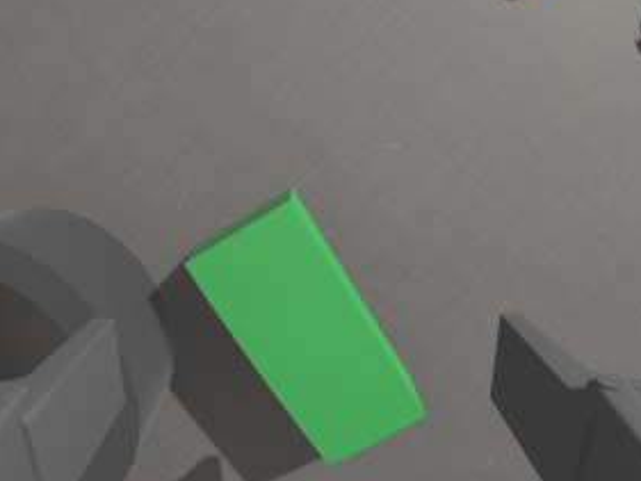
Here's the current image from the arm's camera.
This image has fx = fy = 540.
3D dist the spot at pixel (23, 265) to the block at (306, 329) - 9 cm
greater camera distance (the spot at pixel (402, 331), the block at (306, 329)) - the spot at pixel (402, 331)
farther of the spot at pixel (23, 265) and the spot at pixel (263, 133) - the spot at pixel (263, 133)
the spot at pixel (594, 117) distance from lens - 18 cm
